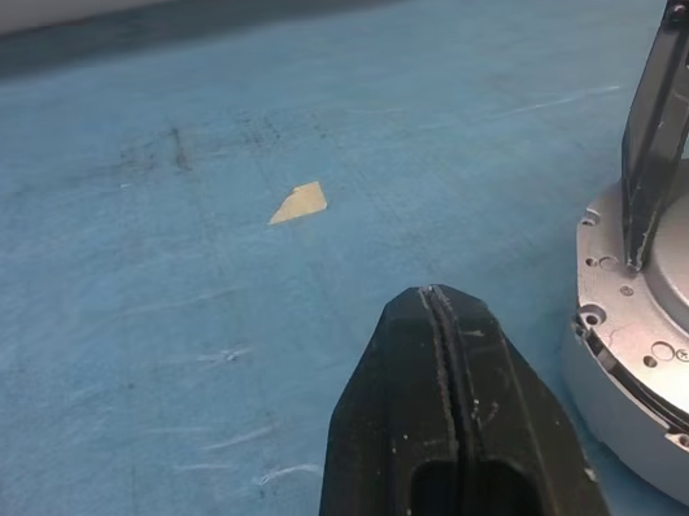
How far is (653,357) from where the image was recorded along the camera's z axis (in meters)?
0.119

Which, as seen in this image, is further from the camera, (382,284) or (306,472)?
(382,284)

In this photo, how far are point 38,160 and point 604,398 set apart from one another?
12.36 inches

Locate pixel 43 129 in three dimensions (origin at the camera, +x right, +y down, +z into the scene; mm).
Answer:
(-192, -83, 336)

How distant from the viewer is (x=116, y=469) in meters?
0.151

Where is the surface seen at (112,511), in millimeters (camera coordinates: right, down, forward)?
(-63, 69, 142)

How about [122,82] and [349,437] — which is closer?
[349,437]

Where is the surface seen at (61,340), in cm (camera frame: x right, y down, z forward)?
(-10.3, 3.0, 19.2)

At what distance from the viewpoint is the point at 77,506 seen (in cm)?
14.4

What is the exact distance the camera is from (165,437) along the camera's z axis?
0.157 meters

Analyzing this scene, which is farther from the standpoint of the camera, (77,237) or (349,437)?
(77,237)

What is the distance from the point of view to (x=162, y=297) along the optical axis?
0.666 feet

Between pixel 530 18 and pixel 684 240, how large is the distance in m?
0.318

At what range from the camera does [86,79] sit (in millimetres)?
394

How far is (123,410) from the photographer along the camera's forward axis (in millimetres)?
166

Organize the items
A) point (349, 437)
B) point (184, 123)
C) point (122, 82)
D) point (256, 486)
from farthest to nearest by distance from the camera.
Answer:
point (122, 82), point (184, 123), point (256, 486), point (349, 437)

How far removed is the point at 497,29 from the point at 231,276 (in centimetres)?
29.2

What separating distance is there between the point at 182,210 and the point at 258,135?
0.073m

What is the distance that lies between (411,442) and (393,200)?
0.591 ft

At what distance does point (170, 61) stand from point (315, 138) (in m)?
0.188

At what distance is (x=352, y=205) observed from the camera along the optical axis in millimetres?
234

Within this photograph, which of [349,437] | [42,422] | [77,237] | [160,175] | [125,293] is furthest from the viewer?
[160,175]

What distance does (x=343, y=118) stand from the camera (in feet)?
0.975
